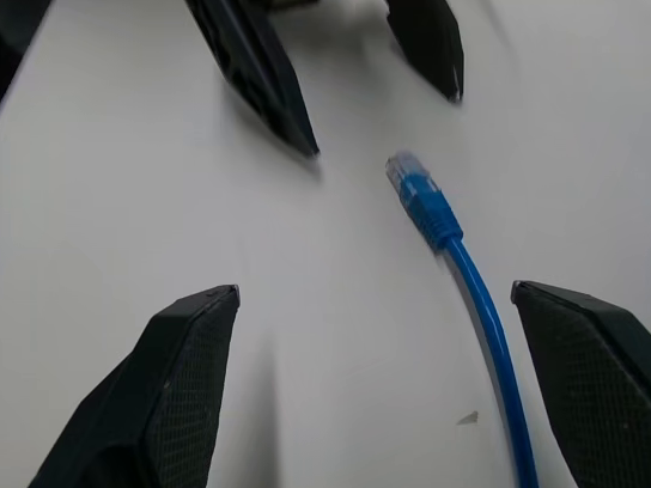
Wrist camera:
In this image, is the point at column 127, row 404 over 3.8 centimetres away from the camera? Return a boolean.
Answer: True
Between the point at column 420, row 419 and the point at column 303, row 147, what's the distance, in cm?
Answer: 10.3
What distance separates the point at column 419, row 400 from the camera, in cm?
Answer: 13.5
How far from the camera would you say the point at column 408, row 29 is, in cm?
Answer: 21.1
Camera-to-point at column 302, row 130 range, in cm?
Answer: 17.1
